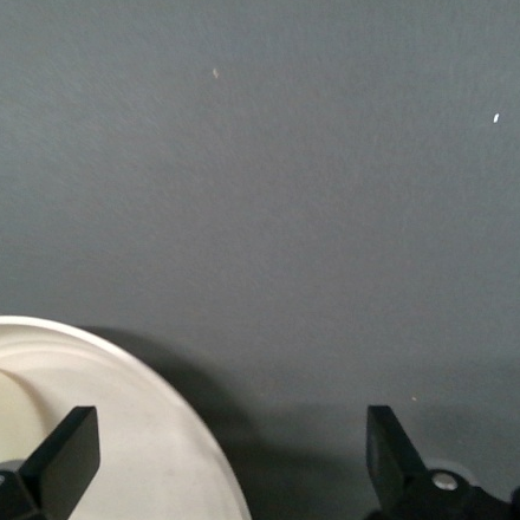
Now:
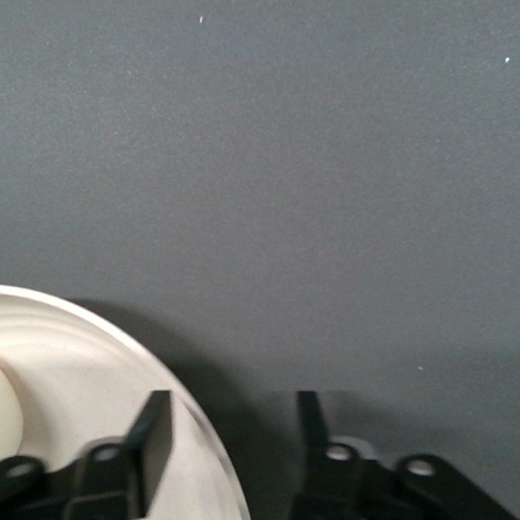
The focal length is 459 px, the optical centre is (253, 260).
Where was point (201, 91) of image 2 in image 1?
[214, 139]
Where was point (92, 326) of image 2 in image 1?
[112, 355]
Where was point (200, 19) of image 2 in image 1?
[215, 74]
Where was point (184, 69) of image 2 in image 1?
[199, 118]
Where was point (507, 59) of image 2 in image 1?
[496, 117]
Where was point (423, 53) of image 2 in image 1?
[420, 109]
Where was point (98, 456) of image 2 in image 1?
on the gripper
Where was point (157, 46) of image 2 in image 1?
[174, 96]
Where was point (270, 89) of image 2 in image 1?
[278, 138]
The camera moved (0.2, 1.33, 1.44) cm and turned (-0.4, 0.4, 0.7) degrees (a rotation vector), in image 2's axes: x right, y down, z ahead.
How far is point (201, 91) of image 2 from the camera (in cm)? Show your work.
Match in image 1: (214, 139)
Lens distortion: small
With the camera's turn undone = (214, 139) rotated by (0.4, -0.4, -0.7) degrees = (209, 136)
Disparity in y = 136 - 91 = 45 px
Pixels from centre = 136 - 260 = -124 px
Depth = (focal length × move down - pixels from centre × move ahead) / disparity = (459 × 1.33 - (-124) × 1.44) / 45 = (610.47 - (-178.56)) / 45 = 789.03 / 45 = 17.5 cm
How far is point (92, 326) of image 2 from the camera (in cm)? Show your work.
Match in image 1: (112, 355)
Lens distortion: small
With the camera's turn undone = (112, 355) rotated by (0.4, -0.4, -0.7) degrees = (110, 354)
Disparity in y = 354 - 326 = 28 px
Pixels from centre = 354 - 260 = 94 px
Depth = (focal length × move down - pixels from centre × move ahead) / disparity = (459 × 1.33 - 94 × 1.44) / 28 = (610.47 - 135.36) / 28 = 475.11 / 28 = 17.0 cm
